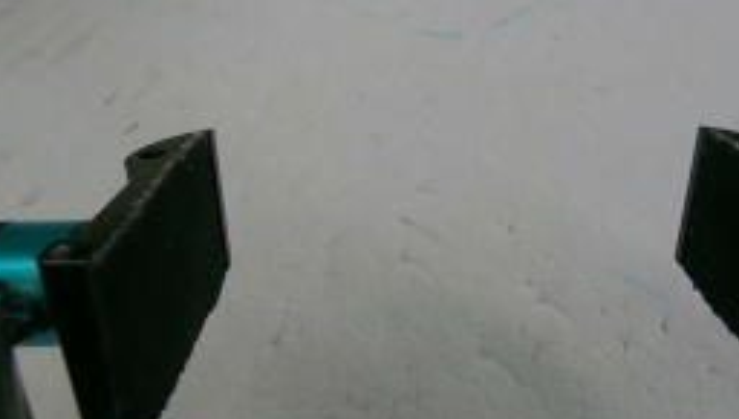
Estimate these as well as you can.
Query: which one is more distant pixel (96,330) or pixel (581,307)
Result: Pixel (581,307).
Query: What is the Euclidean distance between pixel (425,203) and pixel (506,249)?
Result: 24 mm.
Query: Estimate how far from the lens pixel (532,18) is.
Result: 201 mm.
Query: I need to know which is nearer the camera, pixel (154,229) or pixel (506,249).
Result: Pixel (154,229).
Query: please estimate depth for pixel (425,203)
Result: 161 mm.
